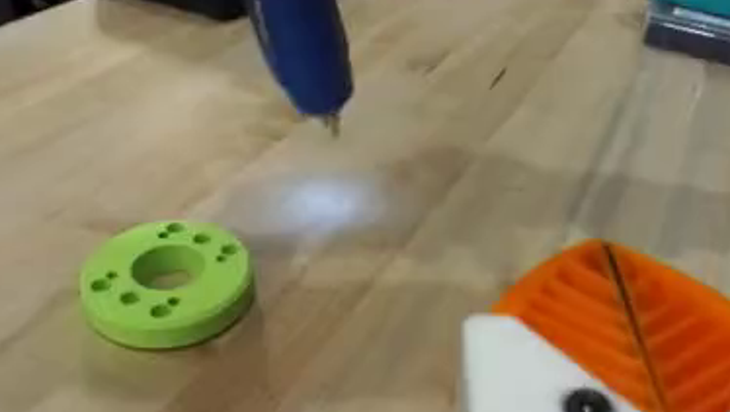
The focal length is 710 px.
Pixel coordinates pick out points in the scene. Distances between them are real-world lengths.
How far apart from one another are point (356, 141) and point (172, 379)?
0.840ft

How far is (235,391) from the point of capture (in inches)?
13.93

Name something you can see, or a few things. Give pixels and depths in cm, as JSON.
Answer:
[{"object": "disc", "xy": [166, 282], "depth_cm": 41.3}]

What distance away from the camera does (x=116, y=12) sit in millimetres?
725

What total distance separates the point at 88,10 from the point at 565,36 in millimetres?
486

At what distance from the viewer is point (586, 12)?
829mm

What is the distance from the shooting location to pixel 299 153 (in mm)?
538

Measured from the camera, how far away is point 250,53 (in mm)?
672

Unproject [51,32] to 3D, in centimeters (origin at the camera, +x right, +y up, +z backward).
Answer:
(-28.1, 15.6, -68.1)

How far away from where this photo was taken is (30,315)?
0.391m

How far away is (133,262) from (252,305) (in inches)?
2.65

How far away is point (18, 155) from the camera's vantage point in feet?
1.687

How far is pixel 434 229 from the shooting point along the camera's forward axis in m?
0.471

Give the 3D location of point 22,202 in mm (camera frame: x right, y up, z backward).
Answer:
(-214, 2, -470)

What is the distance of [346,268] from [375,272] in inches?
0.71

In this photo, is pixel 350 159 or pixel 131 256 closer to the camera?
pixel 131 256

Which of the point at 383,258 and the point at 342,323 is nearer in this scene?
the point at 342,323

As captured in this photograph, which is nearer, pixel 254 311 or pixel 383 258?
pixel 254 311
